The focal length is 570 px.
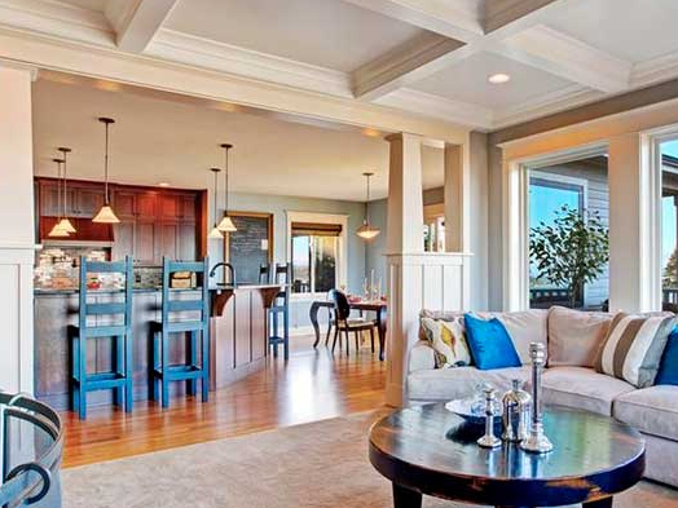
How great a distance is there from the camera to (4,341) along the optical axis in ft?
11.3

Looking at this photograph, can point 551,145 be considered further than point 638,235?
Yes

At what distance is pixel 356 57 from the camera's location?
4076mm

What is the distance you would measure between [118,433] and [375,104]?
318cm

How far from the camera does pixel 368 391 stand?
5.42 meters

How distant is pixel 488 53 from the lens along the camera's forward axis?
3.77m

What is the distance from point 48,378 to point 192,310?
1.23 m

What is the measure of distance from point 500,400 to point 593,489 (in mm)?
1059

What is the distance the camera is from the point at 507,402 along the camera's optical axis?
235cm

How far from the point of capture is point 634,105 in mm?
4157

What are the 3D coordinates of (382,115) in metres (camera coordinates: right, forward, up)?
(0.38, 4.84, 1.17)

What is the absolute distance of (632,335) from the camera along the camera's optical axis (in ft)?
11.2

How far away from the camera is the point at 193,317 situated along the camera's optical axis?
541cm

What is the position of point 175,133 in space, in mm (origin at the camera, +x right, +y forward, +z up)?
(-1722, 6338, 1279)

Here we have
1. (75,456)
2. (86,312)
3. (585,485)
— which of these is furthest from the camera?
(86,312)

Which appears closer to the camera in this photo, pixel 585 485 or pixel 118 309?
pixel 585 485

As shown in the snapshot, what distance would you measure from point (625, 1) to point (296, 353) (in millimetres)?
6126

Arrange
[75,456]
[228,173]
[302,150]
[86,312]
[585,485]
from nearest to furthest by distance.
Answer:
1. [585,485]
2. [75,456]
3. [86,312]
4. [302,150]
5. [228,173]

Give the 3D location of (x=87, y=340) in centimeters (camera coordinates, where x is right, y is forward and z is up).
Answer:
(-208, 499, -73)

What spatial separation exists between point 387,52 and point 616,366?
8.51ft

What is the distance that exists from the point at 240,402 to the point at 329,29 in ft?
10.5

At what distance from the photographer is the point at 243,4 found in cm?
330

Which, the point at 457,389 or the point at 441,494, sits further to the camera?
the point at 457,389
